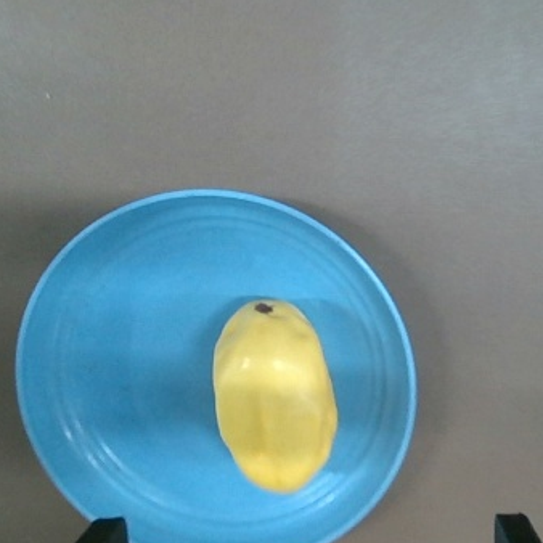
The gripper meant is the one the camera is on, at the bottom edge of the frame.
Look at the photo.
The side of the gripper that the light-blue plate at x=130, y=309 is on is the left.
Only counting the approach direction, the light-blue plate is forward of the fingertip plane by 6.1in.
